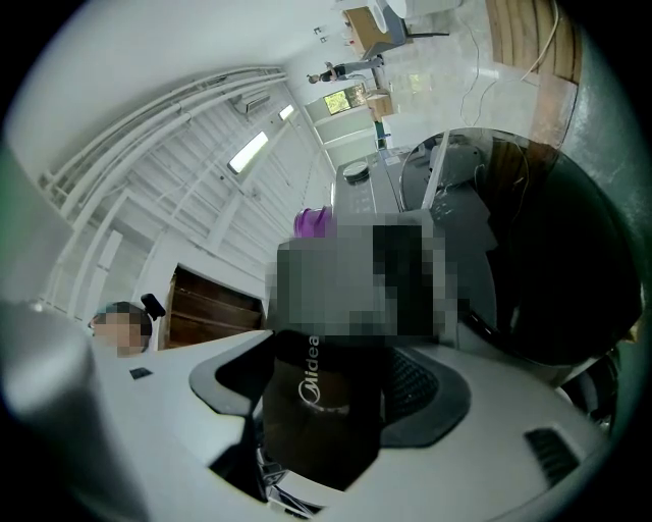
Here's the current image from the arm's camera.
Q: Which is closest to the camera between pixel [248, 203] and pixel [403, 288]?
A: Pixel [403, 288]
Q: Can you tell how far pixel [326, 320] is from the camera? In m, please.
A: Approximately 0.10 metres
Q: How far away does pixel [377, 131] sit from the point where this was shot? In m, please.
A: Approximately 3.43 metres
